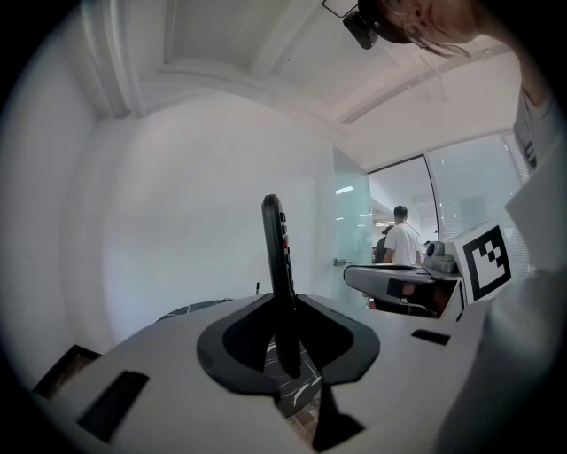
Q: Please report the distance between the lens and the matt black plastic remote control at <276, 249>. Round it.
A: The camera is 8 centimeters from the matt black plastic remote control at <276, 249>.
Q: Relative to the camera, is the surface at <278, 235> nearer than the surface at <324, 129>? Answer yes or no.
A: yes
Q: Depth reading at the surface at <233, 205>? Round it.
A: 91 centimeters, roughly.
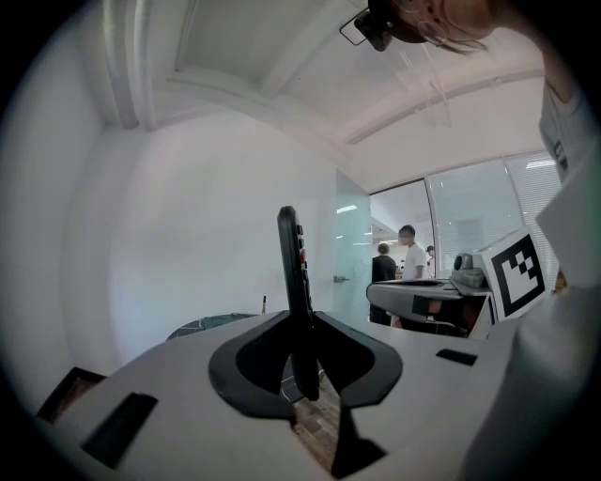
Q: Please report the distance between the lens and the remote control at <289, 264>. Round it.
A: The camera is 8 centimeters from the remote control at <289, 264>.
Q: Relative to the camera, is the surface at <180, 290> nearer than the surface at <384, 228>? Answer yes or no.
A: yes
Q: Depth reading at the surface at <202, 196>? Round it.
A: 88 centimeters, roughly.
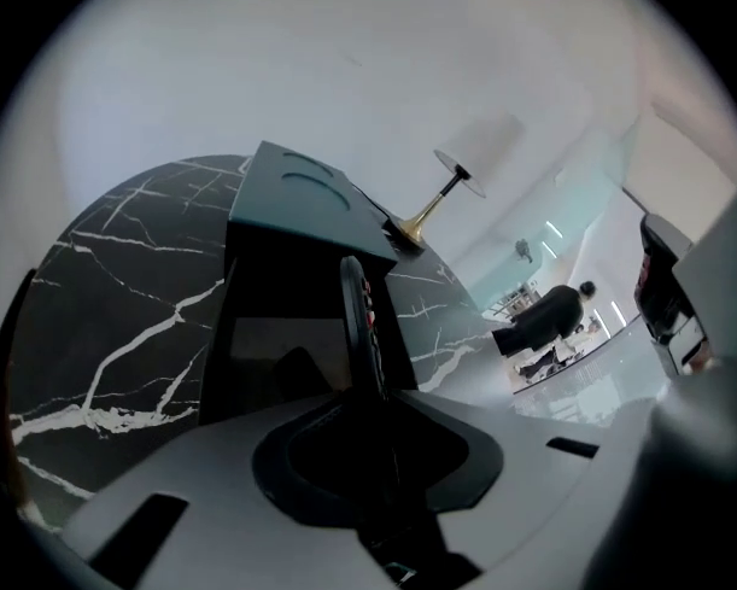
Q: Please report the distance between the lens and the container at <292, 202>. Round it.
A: The camera is 14 centimeters from the container at <292, 202>.
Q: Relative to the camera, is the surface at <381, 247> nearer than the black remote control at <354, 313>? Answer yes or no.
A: no
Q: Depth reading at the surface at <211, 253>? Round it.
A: 15 centimeters, roughly.
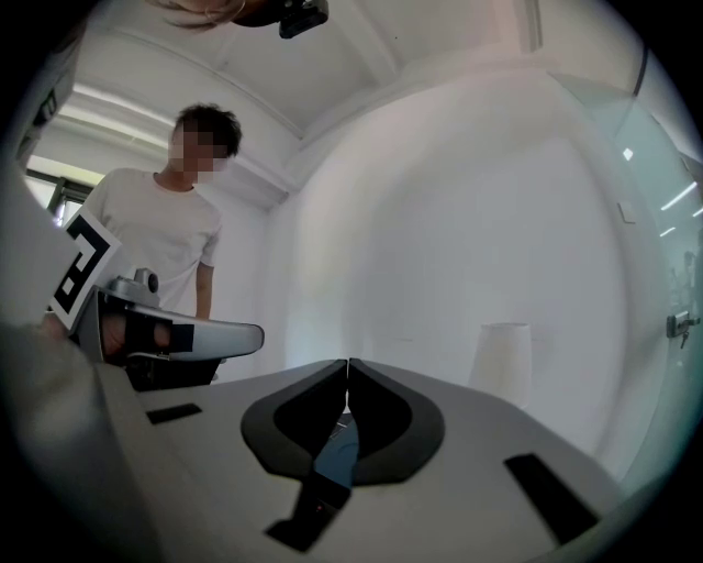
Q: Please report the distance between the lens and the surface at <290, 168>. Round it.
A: The camera is 140 centimeters from the surface at <290, 168>.
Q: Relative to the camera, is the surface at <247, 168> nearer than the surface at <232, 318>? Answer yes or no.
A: yes
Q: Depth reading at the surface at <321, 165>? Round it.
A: 110 centimeters, roughly.
